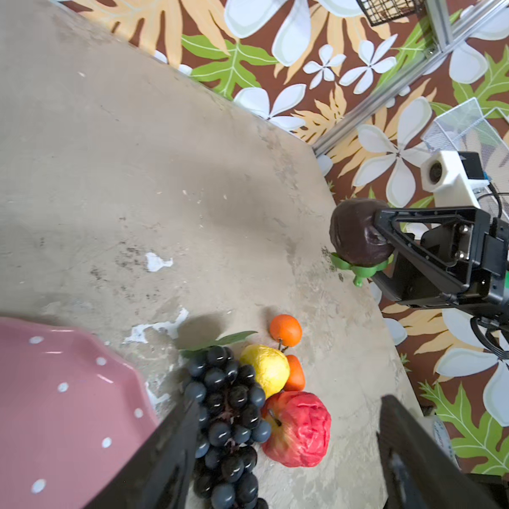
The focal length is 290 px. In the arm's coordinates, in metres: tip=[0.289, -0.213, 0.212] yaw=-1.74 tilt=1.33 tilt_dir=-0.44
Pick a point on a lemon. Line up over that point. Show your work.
Lemon: pixel (269, 361)
Going straight down, the gripper lands at: (82, 471)
Gap right in the image ≈ 0.126 m
Gap up in the image ≈ 0.096 m
Image right, in the arm's axes = (cos(yaw), sin(yaw)) = (cos(-1.74), sin(-1.74)) = (-0.168, -0.986)
Image up, in the arm's axes = (-sin(yaw), cos(yaw)) = (0.986, -0.168)
Move = gap right * image right + gap up * image up = 0.126 * (-0.168, -0.986) + 0.096 * (0.986, -0.168) = (0.073, -0.140) m
Goal = tip + move = (0.289, -0.213) + (0.073, -0.140) = (0.362, -0.353) m
Length of the move = sqrt(0.073^2 + (-0.140)^2) = 0.158 m
Lined up before the move (within 0.02 m)? 0.158 >= 0.02, so no
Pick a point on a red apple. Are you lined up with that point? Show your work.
Red apple: pixel (295, 412)
Going straight down, the gripper lands at: (82, 471)
Gap right in the image ≈ 0.158 m
Gap up in the image ≈ 0.054 m
Image right, in the arm's axes = (cos(yaw), sin(yaw)) = (cos(-1.74), sin(-1.74)) = (-0.168, -0.986)
Image up, in the arm's axes = (-sin(yaw), cos(yaw)) = (0.986, -0.168)
Move = gap right * image right + gap up * image up = 0.158 * (-0.168, -0.986) + 0.054 * (0.986, -0.168) = (0.027, -0.165) m
Goal = tip + move = (0.289, -0.213) + (0.027, -0.165) = (0.316, -0.378) m
Length of the move = sqrt(0.027^2 + (-0.165)^2) = 0.167 m
Lined up (within 0.02 m)? 0.167 >= 0.02, so no
